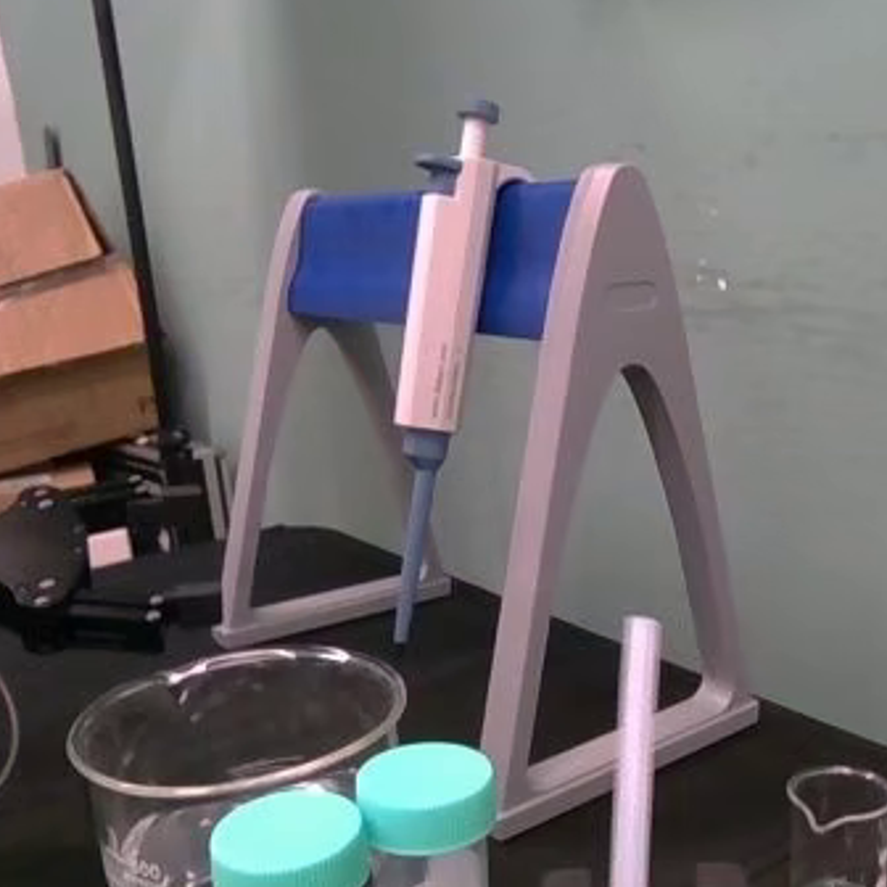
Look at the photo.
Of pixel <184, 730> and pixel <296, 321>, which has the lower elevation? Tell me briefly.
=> The one that's lower is pixel <184, 730>.
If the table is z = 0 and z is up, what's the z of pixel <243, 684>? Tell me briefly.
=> Pixel <243, 684> is 0.108 m above the table.
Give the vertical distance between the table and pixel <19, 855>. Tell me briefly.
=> Pixel <19, 855> is 0.000 m above the table.
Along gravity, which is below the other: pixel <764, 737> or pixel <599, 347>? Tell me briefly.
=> Of pixel <764, 737> and pixel <599, 347>, pixel <764, 737> is lower.
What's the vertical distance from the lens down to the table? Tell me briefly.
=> The camera is 0.250 m above the table.
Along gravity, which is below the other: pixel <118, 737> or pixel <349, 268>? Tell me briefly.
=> The one that's lower is pixel <118, 737>.
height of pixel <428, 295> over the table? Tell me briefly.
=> Pixel <428, 295> is 0.222 m above the table.
